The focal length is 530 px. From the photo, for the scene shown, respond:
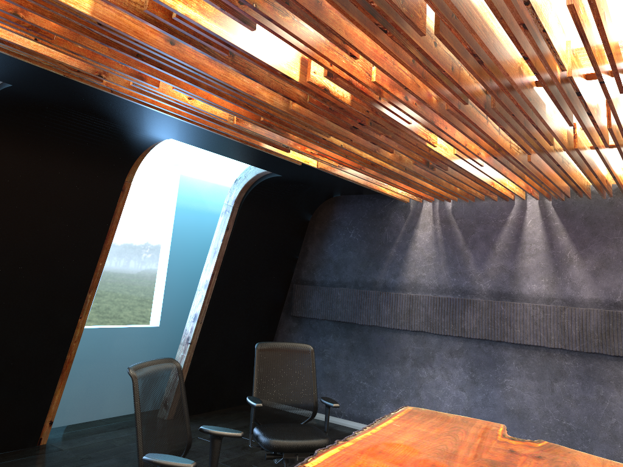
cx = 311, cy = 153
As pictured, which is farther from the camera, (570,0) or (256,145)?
(256,145)

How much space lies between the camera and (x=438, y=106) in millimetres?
3473

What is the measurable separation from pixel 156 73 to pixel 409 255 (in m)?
4.77

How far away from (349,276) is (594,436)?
3326 mm

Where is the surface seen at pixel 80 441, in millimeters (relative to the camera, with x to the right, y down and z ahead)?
(-2391, 2981, 5526)

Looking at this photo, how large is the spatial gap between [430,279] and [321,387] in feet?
7.14

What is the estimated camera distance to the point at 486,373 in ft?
20.2

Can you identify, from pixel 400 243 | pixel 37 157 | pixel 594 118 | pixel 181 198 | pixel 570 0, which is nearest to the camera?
pixel 570 0

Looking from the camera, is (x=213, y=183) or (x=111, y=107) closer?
(x=111, y=107)

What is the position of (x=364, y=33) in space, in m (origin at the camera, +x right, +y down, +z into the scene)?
(0.25, -0.56, 2.46)

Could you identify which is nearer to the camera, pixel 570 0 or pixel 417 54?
pixel 570 0

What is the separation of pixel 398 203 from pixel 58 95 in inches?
182

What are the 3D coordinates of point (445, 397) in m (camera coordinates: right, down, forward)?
(1.59, 2.91, 6.35)

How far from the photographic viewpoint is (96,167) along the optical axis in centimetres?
520

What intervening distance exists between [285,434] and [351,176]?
265cm

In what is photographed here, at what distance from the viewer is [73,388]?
612 cm

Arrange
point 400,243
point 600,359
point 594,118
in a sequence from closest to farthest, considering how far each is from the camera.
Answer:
point 594,118, point 600,359, point 400,243

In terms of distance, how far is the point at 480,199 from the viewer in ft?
21.1

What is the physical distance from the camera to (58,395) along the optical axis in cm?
537

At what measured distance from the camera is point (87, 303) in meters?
5.44

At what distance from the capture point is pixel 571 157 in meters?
4.29

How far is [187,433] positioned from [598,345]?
438cm

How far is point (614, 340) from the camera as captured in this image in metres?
5.51
